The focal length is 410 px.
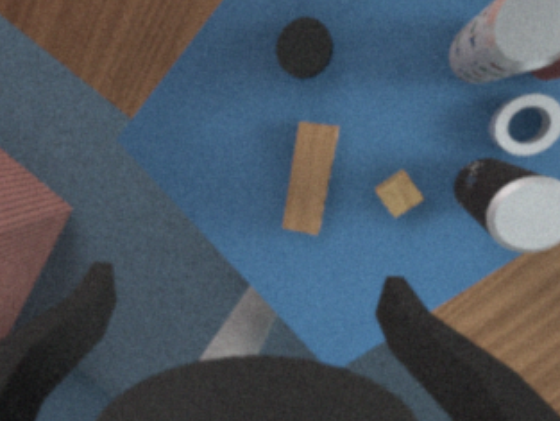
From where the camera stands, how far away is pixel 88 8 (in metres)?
0.46

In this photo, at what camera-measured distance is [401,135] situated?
432 mm

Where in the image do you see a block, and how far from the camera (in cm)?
(310, 176), 43.7 cm

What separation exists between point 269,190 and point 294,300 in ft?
0.44

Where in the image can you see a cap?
(305, 47)

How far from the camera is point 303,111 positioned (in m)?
0.45

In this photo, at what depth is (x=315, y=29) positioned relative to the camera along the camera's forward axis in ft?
1.32

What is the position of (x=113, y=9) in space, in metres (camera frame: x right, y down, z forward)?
(-0.186, -0.221, 0.460)

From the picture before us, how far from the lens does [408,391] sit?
3.817ft

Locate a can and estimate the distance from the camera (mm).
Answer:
(516, 205), 300 mm

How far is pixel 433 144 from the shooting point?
0.43 metres

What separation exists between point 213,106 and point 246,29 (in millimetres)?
83

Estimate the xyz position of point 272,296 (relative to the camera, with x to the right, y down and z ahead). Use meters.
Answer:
(-0.010, 0.105, 0.495)

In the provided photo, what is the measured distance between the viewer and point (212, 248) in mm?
1187

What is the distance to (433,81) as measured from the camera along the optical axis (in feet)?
1.37
